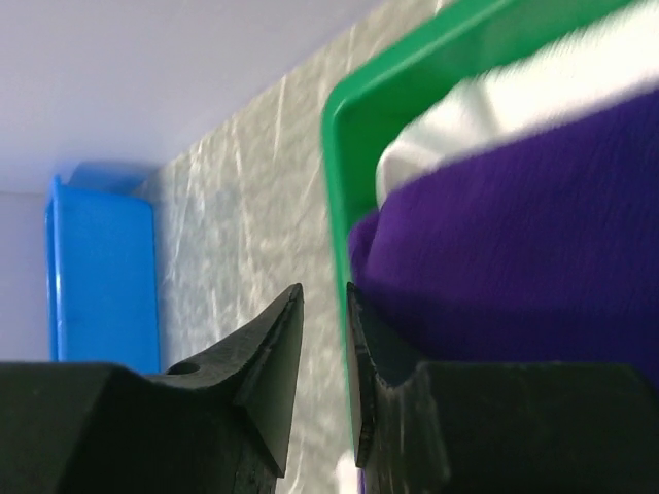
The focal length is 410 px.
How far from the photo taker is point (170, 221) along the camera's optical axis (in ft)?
1.789

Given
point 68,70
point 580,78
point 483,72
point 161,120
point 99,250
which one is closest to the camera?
point 580,78

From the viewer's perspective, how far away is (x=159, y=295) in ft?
1.986

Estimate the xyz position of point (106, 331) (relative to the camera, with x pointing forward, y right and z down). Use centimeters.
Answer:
(55.1, -31.7, 11.9)

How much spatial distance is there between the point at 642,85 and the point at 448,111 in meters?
0.049

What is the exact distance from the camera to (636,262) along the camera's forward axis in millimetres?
80

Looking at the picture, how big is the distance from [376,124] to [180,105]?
0.887 feet

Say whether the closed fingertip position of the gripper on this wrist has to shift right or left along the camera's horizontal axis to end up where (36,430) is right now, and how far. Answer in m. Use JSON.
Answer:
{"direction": "left", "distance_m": 0.018}

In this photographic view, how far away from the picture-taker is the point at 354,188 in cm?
15.7

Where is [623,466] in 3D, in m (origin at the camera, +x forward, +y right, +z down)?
(0.029, 0.021, 0.016)

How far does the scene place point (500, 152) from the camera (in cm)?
9.6

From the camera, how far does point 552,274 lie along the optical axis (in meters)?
0.090

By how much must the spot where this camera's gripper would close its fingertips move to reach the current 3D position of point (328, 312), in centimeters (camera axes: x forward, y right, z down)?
(12.0, -0.1, 2.6)

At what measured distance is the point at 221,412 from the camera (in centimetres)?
5.9

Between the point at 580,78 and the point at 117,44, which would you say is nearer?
the point at 580,78

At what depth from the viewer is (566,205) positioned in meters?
0.087

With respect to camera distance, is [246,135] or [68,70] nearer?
[68,70]

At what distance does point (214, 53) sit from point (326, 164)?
0.170m

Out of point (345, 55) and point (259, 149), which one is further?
point (259, 149)

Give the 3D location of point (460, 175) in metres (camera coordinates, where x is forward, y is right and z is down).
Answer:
(0.103, 0.031, -0.018)

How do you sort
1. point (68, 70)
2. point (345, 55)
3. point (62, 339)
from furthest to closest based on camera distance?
point (62, 339) → point (68, 70) → point (345, 55)

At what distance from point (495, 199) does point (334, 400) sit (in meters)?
0.208

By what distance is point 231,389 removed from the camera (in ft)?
0.211

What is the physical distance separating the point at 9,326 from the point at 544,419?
937 mm

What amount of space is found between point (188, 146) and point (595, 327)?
47.3 centimetres

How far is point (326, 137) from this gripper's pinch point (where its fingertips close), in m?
0.063

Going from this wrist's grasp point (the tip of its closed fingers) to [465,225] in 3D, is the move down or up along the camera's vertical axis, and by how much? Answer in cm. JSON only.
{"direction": "up", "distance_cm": 2.3}
